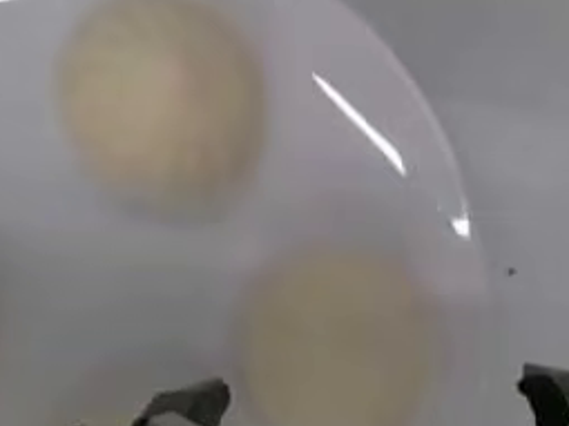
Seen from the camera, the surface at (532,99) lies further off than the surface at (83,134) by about 93 mm.
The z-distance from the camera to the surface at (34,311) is 287 mm.
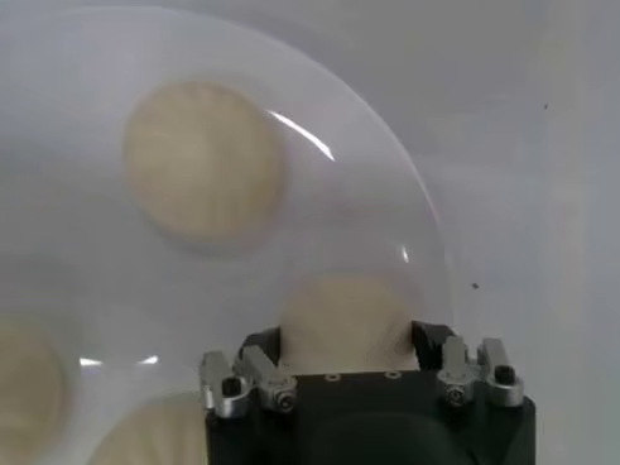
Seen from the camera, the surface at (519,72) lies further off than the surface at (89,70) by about 98 mm.
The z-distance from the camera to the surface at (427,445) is 121 mm.
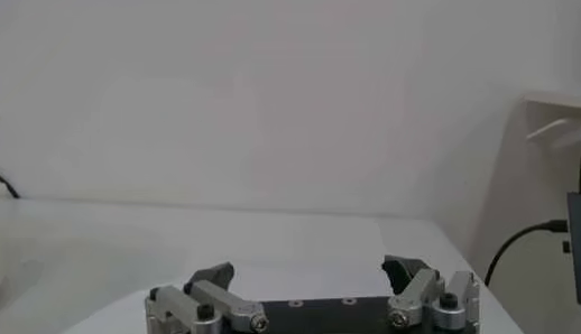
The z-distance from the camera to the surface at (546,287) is 587 mm.
